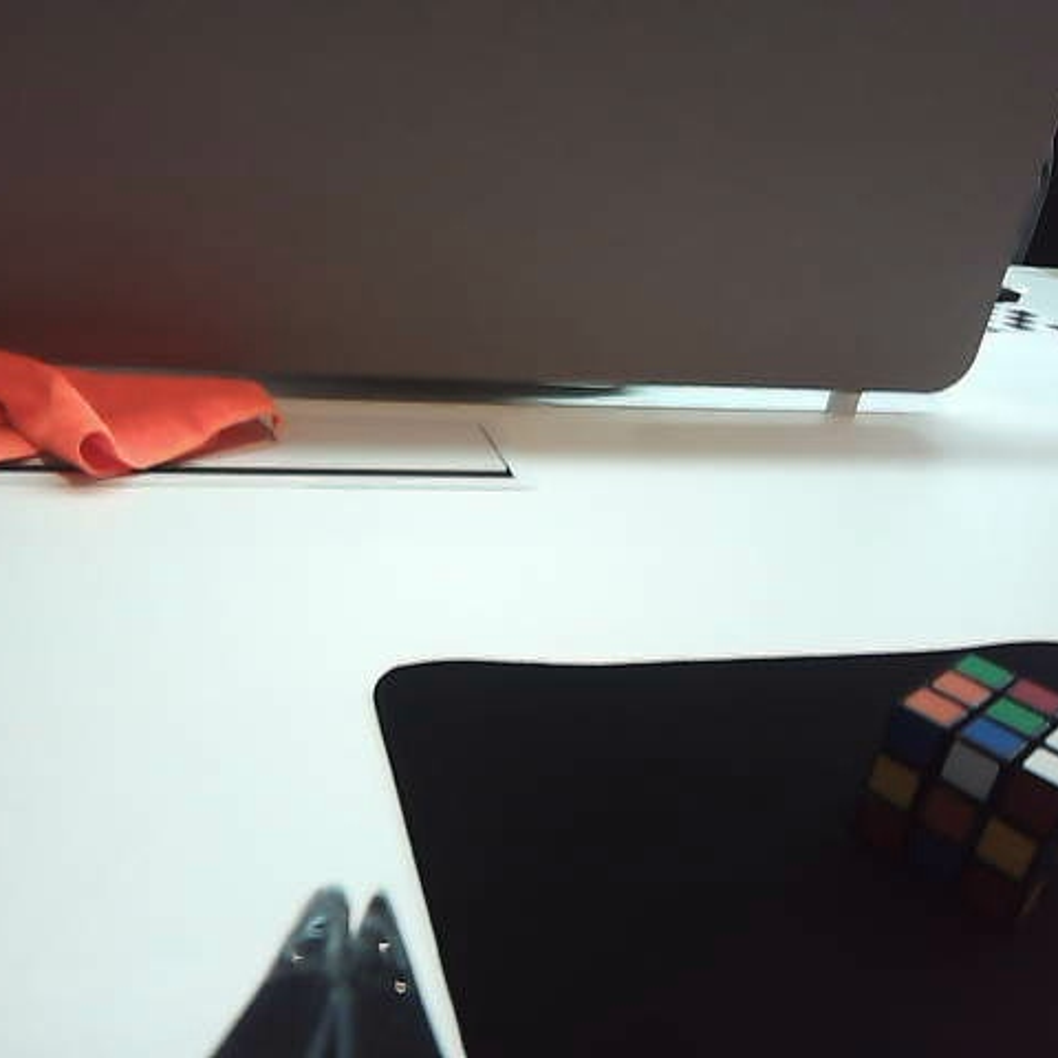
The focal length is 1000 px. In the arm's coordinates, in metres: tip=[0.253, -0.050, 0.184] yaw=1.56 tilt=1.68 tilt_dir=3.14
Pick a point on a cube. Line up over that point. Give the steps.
Cube: pixel (992, 765)
Going straight down, the gripper lands: below the image
Error right in the image ≈ 0.186 m
Error up in the image ≈ 0.193 m
Image right, in the arm's axes = (cos(yaw), sin(yaw)) = (cos(1.56), sin(1.56)) = (0.011, 1.000)
Image up, in the arm's axes = (-sin(yaw), cos(yaw)) = (-1.000, 0.011)
Move = error right × image right + error up × image up = 0.186 × (0.011, 1.000) + 0.193 × (-1.000, 0.011) = (-0.191, 0.188) m
New position = tip + move = (0.253, -0.050) + (-0.191, 0.188) = (0.062, 0.138) m
Length of the move = √((-0.191)² + 0.188²) = 0.268 m
Already lined up (within 0.02 m)? 0.268 ≥ 0.02, so no
